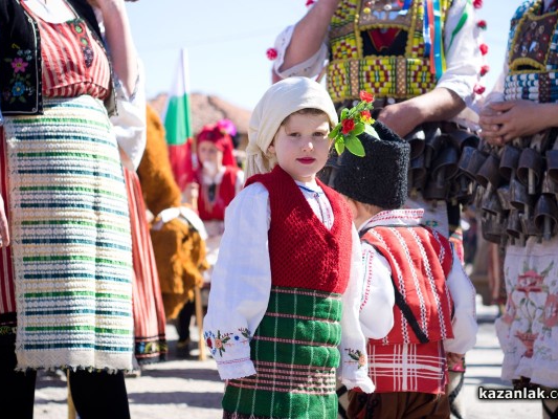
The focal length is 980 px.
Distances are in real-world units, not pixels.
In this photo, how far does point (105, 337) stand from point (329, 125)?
3.43 ft

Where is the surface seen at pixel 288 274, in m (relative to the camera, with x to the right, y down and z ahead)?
(0.03, 0.19, 2.88)

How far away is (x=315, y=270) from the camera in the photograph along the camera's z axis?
291 centimetres

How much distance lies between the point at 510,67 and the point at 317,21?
87cm

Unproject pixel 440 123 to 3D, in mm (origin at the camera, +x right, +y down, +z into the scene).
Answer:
(716, -384, 4358)

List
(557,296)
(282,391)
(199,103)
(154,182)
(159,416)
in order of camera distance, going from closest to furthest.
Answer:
(282,391) → (557,296) → (159,416) → (154,182) → (199,103)

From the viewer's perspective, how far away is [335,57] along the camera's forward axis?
447 centimetres

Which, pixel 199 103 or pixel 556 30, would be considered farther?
pixel 199 103

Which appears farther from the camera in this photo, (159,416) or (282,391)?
(159,416)

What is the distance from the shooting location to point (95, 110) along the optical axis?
11.3 ft

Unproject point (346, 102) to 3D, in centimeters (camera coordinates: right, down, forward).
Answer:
(30, -48, 436)

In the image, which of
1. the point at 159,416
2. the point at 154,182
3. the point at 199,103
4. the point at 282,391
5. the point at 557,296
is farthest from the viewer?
the point at 199,103

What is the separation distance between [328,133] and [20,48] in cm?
108

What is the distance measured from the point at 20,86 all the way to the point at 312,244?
1.14 m

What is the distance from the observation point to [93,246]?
332cm

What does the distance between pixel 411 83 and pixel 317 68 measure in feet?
1.64

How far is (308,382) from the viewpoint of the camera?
9.52 ft

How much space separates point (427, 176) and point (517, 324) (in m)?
0.74

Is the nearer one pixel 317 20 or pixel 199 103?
pixel 317 20

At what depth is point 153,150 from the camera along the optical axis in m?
7.76

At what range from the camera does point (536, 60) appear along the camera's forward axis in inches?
159

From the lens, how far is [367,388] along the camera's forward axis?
313 cm

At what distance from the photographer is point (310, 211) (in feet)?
9.70
